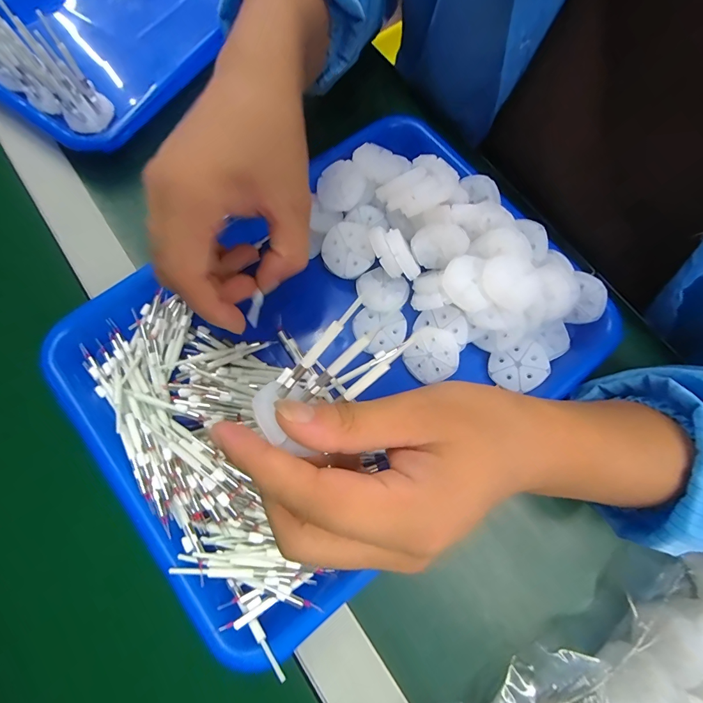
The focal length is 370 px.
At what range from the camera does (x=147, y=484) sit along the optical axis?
21.8 centimetres

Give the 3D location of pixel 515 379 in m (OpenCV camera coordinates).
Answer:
(0.114, 0.019, 0.254)

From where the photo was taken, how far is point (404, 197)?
247 millimetres

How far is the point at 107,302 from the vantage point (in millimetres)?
251

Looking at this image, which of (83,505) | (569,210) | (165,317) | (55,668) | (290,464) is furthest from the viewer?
(83,505)

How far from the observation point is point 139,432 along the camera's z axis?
23.2cm

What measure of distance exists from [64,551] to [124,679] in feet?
0.753

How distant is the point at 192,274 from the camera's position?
0.624 ft

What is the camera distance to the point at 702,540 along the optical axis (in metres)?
0.171

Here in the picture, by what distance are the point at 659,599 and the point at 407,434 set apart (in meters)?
0.208

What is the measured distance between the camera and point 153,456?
22.3cm

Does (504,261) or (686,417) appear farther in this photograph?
(504,261)

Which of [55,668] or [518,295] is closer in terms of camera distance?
[518,295]

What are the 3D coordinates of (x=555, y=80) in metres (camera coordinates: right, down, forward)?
(0.126, -0.167, 0.226)

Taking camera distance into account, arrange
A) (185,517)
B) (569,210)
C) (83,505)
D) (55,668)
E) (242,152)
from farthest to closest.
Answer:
(83,505) → (55,668) → (569,210) → (185,517) → (242,152)

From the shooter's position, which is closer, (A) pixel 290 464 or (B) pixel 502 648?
(A) pixel 290 464

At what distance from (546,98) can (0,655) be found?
94.6cm

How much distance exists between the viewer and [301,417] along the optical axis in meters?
0.145

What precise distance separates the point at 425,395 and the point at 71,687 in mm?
779

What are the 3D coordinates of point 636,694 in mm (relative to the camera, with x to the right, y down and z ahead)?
(150, 181, 193)

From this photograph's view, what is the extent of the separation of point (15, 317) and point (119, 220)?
432 millimetres

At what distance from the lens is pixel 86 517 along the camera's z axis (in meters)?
0.671

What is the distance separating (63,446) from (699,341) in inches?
34.88
